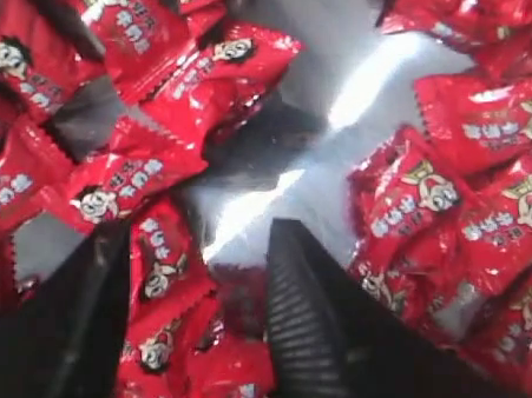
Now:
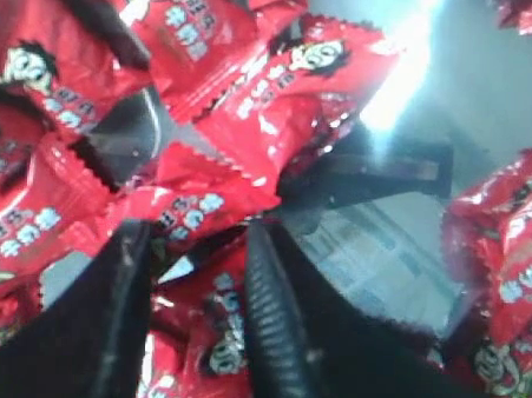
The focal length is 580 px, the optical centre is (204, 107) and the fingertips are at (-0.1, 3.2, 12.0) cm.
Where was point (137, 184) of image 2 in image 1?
[94, 156]
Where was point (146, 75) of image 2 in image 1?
[102, 66]
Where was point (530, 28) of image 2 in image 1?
[389, 29]
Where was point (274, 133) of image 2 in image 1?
[200, 108]
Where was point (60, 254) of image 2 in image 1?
[32, 214]
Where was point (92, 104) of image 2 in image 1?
[59, 87]
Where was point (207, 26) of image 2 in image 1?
[148, 26]
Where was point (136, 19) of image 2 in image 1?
[93, 20]
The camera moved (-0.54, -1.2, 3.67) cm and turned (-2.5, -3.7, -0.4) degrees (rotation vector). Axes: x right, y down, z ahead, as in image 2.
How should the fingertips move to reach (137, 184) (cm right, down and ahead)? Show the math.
Same point in image 1: (94, 156)
Lens distortion: small
With the camera's turn undone = (94, 156) rotated by (2.5, 3.7, 0.4) degrees = (132, 130)
Shift in y = 130 - 184 = -54 px
Pixels from centre = 130 - 107 = 23 px
Depth = (focal length * move down - pixels from centre * move ahead) / shift = (580 * (-1.2) - 23 * 3.67) / (-54) = (-696 - 84.41) / (-54) = -780.41 / (-54) = 14.5 cm
Right of the camera = (x - centre x) * depth / focal length = (137 - 204) * 14.5 / 580 = -1.7 cm
Down from the camera = (y - centre y) * depth / focal length = (184 - 107) * 14.5 / 580 = 1.9 cm
Offset = (right, down, depth) - fingertips = (-1.7, 1.9, 14.5) - (-0.1, 3.2, 12.0) = (-1.6, -1.3, 2.5) cm
Would closing now pinch that exact spot? no
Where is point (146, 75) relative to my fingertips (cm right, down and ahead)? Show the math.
Same point in image 1: (102, 66)
Lens distortion: small
With the camera's turn undone = (102, 66) rotated by (2.5, 3.7, 0.4) degrees = (140, 40)
Shift in y = 40 - 75 = -35 px
Pixels from centre = 40 - 107 = -67 px
Depth = (focal length * move down - pixels from centre * move ahead) / shift = (580 * (-1.2) - (-67) * 3.67) / (-35) = (-696 - (-245.89)) / (-35) = -450.11 / (-35) = 12.9 cm
Right of the camera = (x - centre x) * depth / focal length = (146 - 204) * 12.9 / 580 = -1.3 cm
Down from the camera = (y - centre y) * depth / focal length = (75 - 107) * 12.9 / 580 = -0.7 cm
Offset = (right, down, depth) - fingertips = (-1.3, -0.7, 12.9) - (-0.1, 3.2, 12.0) = (-1.2, -3.9, 0.9) cm
Would closing now pinch that exact spot? no
